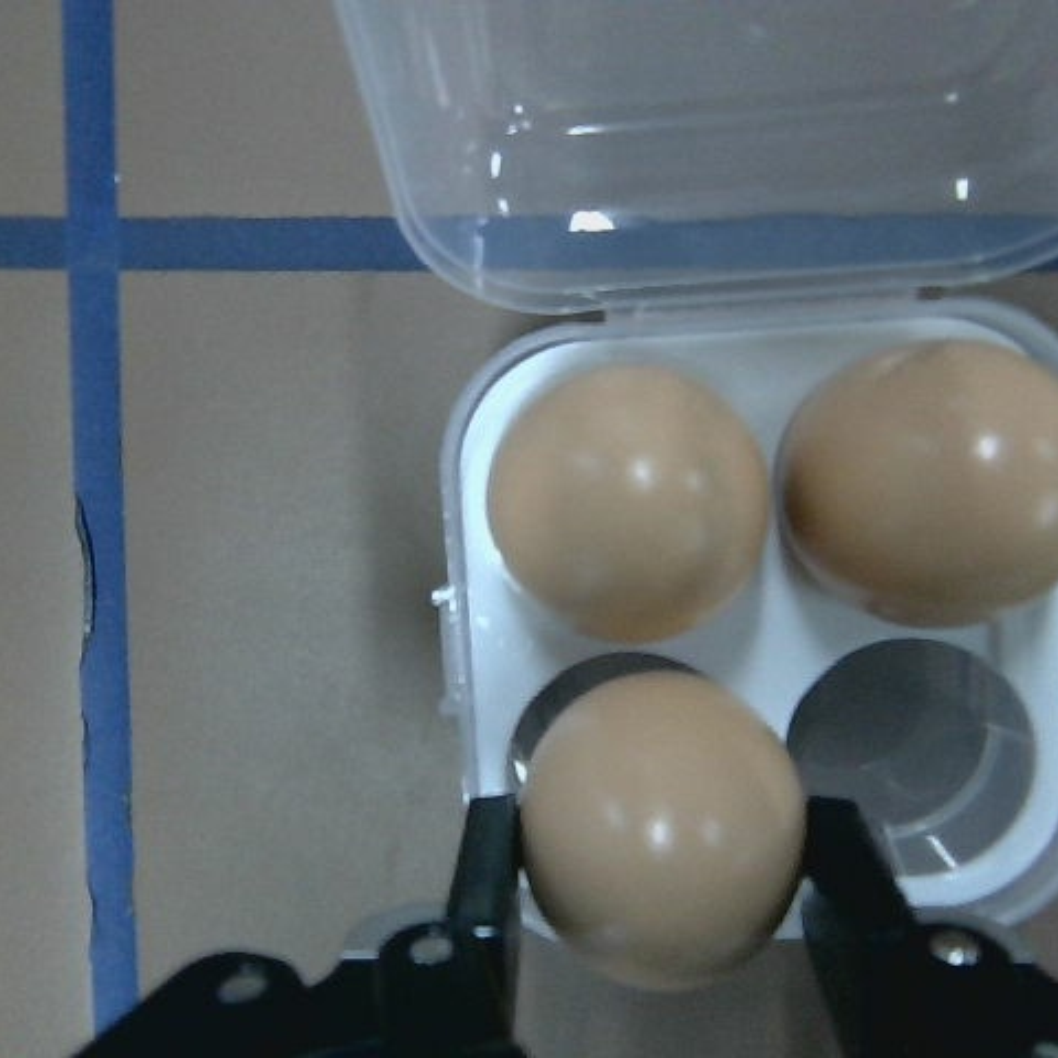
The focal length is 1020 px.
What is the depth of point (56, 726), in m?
0.203
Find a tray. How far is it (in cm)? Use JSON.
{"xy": [1052, 730], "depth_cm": 16.7}
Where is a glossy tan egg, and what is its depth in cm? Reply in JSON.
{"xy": [664, 827], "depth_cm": 13.0}
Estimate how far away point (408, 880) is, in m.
0.203
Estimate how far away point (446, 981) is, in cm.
10.5
